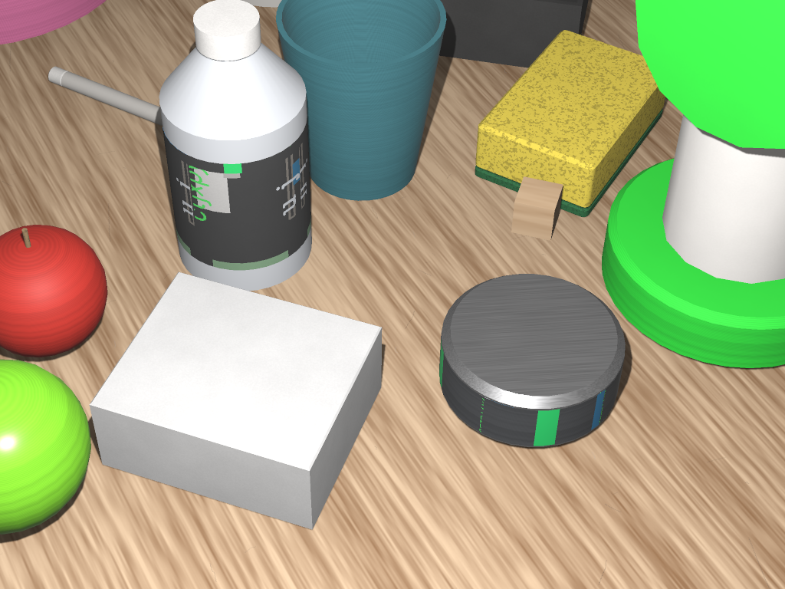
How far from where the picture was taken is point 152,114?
0.795 m

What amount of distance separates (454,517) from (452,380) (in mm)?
63

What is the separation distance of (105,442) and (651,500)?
243mm

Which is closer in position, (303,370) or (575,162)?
(303,370)

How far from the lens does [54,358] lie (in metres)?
0.674

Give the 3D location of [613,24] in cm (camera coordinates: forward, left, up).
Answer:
(87.7, -13.9, 17.0)

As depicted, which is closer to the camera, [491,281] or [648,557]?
[648,557]

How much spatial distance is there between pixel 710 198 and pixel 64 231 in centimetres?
30.3

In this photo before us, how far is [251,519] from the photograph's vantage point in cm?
61.0

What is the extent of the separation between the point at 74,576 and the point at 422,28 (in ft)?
1.097

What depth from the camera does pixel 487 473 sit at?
62.9 cm

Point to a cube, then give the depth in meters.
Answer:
(537, 208), 0.724 meters

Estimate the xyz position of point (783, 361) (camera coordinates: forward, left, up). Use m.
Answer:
(0.671, -0.188, -0.032)

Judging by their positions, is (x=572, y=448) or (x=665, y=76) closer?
(x=665, y=76)

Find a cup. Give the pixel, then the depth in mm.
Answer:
(363, 98), 695 mm

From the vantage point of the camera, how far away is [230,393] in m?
0.603

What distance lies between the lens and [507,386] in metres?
0.619

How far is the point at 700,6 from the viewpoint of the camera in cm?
56.7

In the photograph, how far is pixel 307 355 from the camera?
620mm
